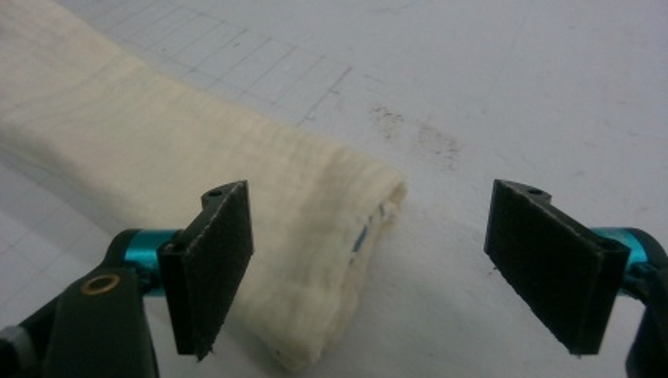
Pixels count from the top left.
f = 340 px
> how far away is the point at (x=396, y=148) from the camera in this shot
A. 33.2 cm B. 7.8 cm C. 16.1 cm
C. 16.1 cm
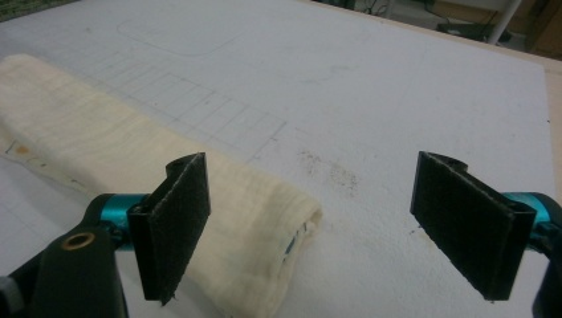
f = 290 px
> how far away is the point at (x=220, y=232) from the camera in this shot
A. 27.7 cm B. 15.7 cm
B. 15.7 cm
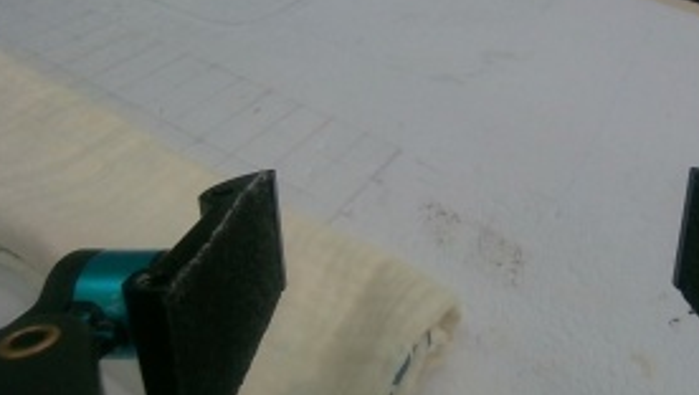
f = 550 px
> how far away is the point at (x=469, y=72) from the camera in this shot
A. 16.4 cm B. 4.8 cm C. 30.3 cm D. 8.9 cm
C. 30.3 cm
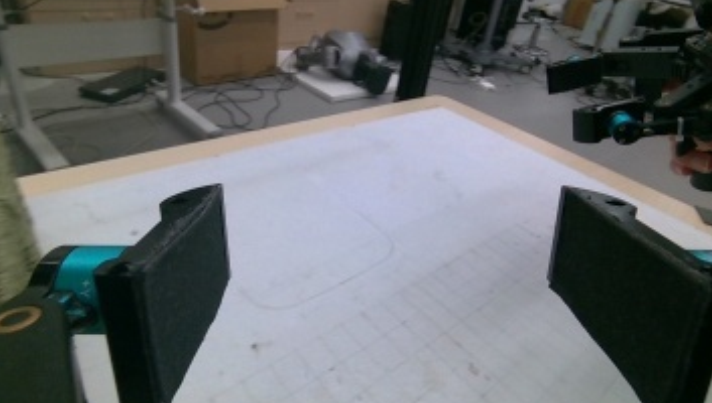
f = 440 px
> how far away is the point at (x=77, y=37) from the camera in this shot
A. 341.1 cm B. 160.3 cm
B. 160.3 cm
